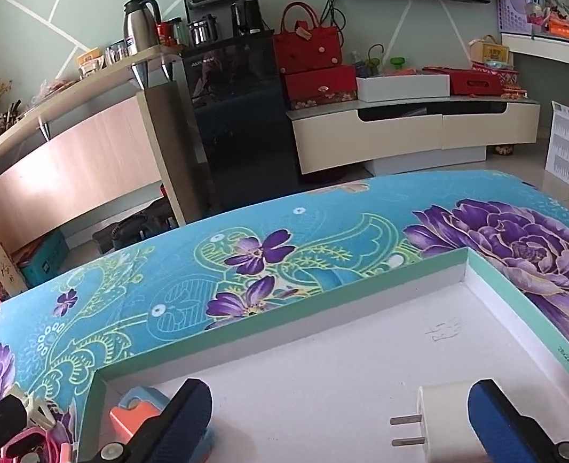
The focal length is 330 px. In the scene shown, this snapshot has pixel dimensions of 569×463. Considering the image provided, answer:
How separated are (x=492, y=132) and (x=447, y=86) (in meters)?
0.33

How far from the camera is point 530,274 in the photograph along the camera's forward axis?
20.5 cm

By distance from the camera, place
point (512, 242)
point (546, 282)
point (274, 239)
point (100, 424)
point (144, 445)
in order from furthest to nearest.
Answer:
point (274, 239) > point (512, 242) > point (546, 282) > point (100, 424) > point (144, 445)

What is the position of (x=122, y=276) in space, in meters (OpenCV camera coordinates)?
(-0.183, 0.042, 0.334)

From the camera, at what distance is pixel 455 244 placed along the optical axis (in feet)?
0.84

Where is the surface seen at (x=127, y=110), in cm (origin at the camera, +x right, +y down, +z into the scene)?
(-66.2, -52.0, 119.3)

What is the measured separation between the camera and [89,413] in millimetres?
167

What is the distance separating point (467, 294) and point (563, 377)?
0.10m

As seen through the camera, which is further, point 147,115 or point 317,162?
point 317,162

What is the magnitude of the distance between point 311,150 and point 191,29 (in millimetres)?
700

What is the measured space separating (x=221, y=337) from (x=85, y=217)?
1.70 m

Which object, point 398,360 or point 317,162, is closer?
point 398,360

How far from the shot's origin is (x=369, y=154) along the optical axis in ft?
4.27

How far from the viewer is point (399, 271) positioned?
8.23 inches

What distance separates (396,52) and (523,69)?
2.683ft

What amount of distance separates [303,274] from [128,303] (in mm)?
176

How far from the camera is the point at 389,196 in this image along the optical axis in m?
0.34

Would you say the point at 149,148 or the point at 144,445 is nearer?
the point at 144,445

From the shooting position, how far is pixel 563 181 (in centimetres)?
118.0

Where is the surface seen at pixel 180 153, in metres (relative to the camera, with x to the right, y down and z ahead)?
(-0.384, -0.295, 1.144)

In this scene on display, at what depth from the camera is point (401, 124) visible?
4.099ft

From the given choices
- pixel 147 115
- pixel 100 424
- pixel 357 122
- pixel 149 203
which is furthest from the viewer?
pixel 149 203

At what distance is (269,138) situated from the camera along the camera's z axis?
47.15 inches
